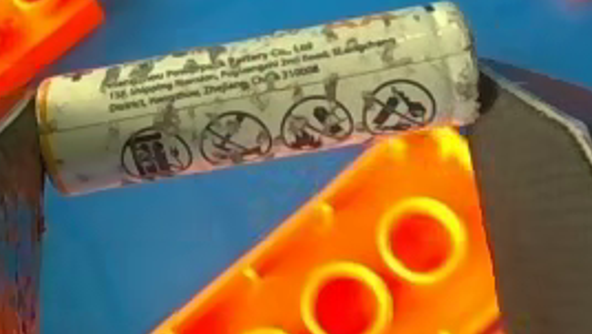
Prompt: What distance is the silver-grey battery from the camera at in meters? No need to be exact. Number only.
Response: 0.09

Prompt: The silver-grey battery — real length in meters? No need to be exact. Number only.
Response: 0.05

